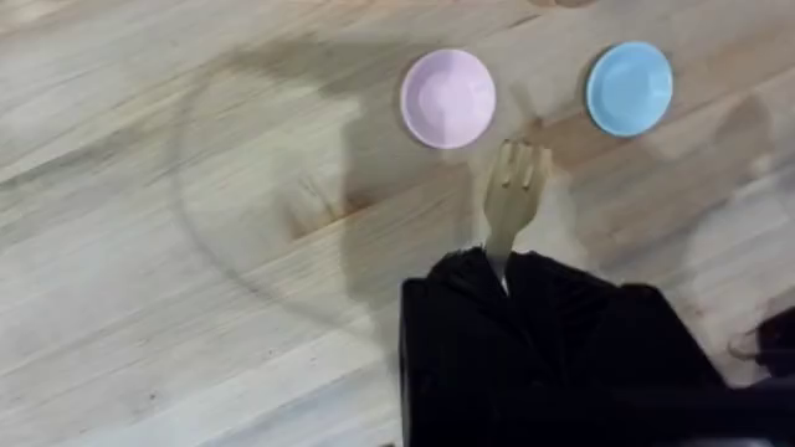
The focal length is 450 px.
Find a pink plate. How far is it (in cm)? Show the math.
Location: (447, 99)
Opposite edges: (448, 49), (448, 148)
Apparent span = 148 - 49 = 99 px
Real span ~ 7.9 cm
Distance from the camera = focal length * real span / apparent span = 450 * 7.9 / 99 = 35.9 cm
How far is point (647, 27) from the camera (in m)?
0.39
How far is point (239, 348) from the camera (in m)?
0.40
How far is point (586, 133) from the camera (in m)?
0.41
